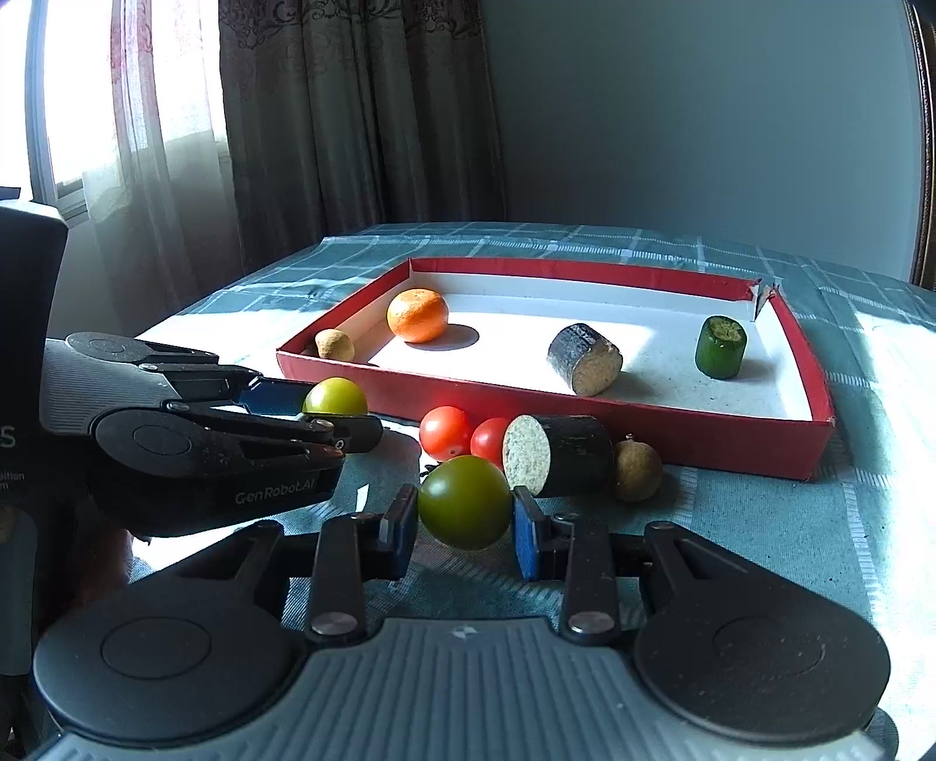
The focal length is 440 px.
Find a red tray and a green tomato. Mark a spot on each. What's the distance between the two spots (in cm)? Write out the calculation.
Red tray: pixel (768, 421), depth ≈ 15.5 cm
Green tomato: pixel (466, 503), depth ≈ 12.6 cm
Difference in the image plane ≈ 13.1 cm
Depth difference = 15.5 - 12.6 = 2.9 cm
Straight-line distance = sqrt(difference in the image plane^2 + depth difference^2) = sqrt(13.1^2 + 2.9^2) = 13.4 cm
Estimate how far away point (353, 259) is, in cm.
56.0
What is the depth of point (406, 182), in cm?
102.1
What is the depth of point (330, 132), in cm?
82.2
